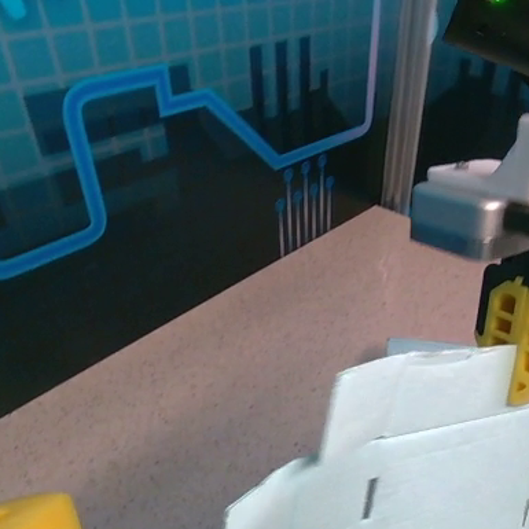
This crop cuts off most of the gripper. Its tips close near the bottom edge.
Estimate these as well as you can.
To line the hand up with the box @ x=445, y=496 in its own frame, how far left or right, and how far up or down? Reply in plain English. The alignment correction needed for the box @ x=445, y=496 in gripper coordinates is 5.0 centimetres to the right and 11.6 centimetres down.
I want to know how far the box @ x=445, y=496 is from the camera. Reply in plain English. That's 25.8 centimetres.
